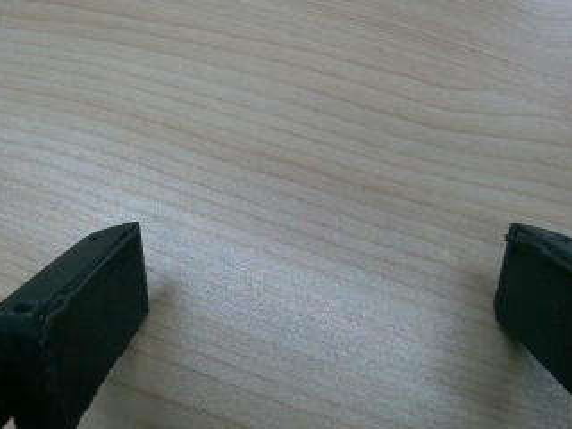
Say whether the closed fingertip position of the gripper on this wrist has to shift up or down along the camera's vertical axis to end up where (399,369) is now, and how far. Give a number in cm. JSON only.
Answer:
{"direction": "down", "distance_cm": 3.1}

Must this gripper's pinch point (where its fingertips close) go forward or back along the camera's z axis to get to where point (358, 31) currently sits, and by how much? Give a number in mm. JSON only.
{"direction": "forward", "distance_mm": 32}

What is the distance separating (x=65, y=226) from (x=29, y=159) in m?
0.03

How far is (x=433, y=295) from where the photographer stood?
10.1 cm

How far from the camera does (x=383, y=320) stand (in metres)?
0.10

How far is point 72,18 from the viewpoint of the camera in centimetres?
14.9

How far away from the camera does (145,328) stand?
0.10 meters

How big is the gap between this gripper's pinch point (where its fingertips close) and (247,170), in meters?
0.03

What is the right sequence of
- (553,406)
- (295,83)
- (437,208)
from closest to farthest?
(553,406), (437,208), (295,83)

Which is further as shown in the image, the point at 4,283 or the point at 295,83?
the point at 295,83

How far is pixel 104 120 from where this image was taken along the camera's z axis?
126mm

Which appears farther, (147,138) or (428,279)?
(147,138)

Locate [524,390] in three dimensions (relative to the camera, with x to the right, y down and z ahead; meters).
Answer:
(0.056, 0.041, 0.091)

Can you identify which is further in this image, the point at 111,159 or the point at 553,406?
the point at 111,159

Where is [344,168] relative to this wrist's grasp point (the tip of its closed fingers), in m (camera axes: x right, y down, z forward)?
(0.009, -0.020, 0.005)

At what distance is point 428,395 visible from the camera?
90mm

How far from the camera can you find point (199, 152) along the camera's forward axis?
0.395 feet

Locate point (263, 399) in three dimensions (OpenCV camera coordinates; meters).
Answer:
(-0.005, 0.043, 0.090)

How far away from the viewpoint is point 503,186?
115 millimetres

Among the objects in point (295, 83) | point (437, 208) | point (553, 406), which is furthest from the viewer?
point (295, 83)

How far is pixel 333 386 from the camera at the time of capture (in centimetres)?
9.1

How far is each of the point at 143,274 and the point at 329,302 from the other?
0.151 ft

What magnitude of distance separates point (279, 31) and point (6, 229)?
0.11m

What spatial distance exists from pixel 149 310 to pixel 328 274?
0.05 m

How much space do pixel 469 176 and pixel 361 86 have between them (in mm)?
46

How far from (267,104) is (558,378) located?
0.10 meters

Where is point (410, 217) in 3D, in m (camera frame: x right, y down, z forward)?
(0.035, 0.001, 0.110)
